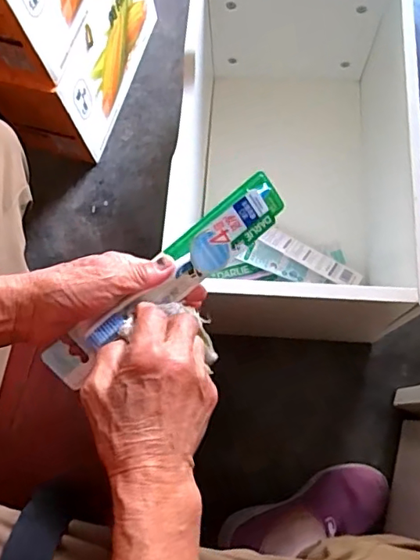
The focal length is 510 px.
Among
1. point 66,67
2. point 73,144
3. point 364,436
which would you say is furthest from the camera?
point 73,144

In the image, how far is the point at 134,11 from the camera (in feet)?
2.80

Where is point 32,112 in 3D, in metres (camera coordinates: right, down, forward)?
(-0.271, -0.258, 0.775)

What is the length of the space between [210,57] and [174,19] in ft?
0.62

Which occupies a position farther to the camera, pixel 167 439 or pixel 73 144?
pixel 73 144

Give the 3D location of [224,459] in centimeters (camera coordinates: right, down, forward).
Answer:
(2.4, 27.1, 80.9)

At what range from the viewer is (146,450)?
1.038ft

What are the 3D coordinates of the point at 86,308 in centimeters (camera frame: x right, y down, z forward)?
(-8.7, 1.9, 36.8)

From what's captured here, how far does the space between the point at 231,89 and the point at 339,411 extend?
58.3cm

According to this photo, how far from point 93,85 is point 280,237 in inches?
14.97

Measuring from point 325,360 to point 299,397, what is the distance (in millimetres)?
71

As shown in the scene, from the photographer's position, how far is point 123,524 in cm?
30.0

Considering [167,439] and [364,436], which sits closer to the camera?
[167,439]

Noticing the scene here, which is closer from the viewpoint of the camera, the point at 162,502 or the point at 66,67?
the point at 162,502

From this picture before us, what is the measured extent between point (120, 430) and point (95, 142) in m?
0.66

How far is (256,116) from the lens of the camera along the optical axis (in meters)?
0.93

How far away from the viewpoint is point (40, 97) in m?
0.72

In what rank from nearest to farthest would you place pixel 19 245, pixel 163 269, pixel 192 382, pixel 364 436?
pixel 192 382
pixel 163 269
pixel 19 245
pixel 364 436

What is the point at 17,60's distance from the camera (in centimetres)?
65.6

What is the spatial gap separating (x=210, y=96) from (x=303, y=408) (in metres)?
0.57

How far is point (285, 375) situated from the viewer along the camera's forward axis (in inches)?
32.35

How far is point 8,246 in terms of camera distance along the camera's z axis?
0.46 m

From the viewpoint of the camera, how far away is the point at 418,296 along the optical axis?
537 mm
